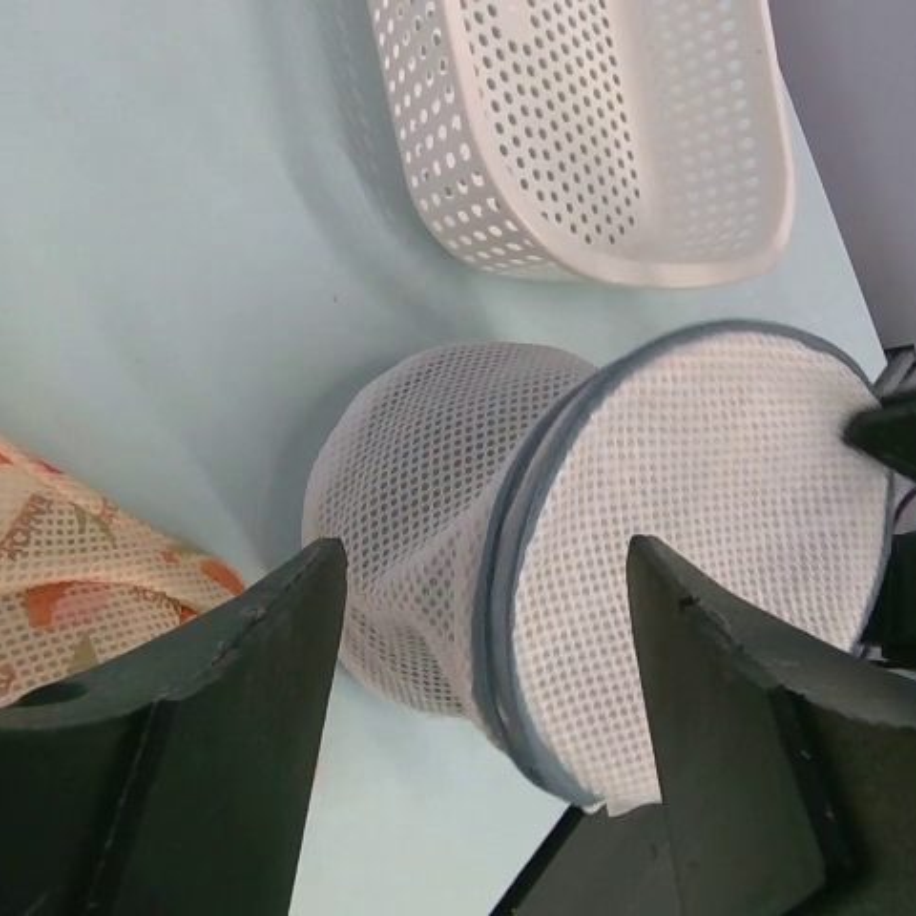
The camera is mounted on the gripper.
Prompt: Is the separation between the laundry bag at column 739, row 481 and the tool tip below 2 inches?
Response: no

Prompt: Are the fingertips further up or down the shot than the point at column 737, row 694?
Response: Up

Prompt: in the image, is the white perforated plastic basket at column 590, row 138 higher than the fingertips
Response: Yes

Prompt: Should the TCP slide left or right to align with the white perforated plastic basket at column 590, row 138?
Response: Right!

